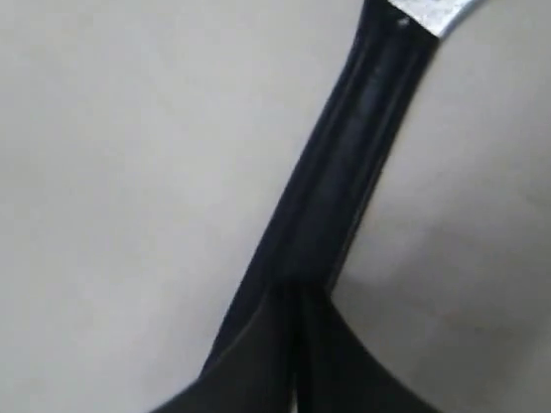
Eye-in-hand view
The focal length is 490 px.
[request] Between the spot at pixel (x=27, y=359) and the wrench @ (x=368, y=120), what's closest to the camera?
[reply] the wrench @ (x=368, y=120)
[request] From where this photo was taken, how far away is the spot at pixel (x=78, y=348)?
[reply] roughly 14.4cm
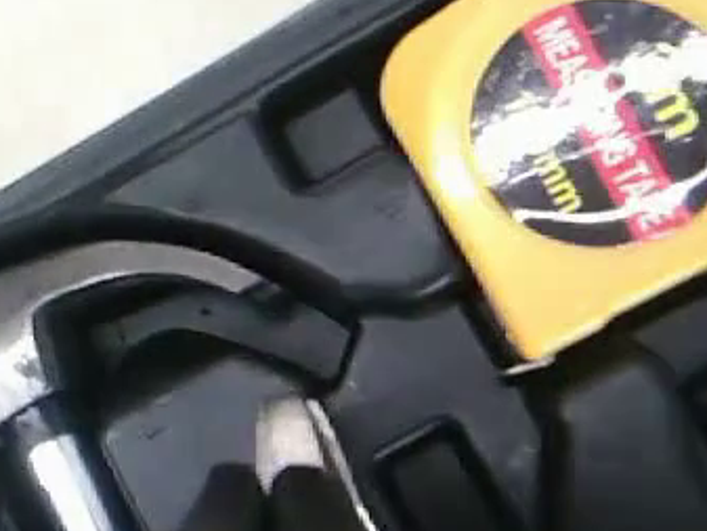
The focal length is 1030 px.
[request] From where this photo was taken, how far away is the hammer @ (x=1, y=355)?
[reply] roughly 18.4cm
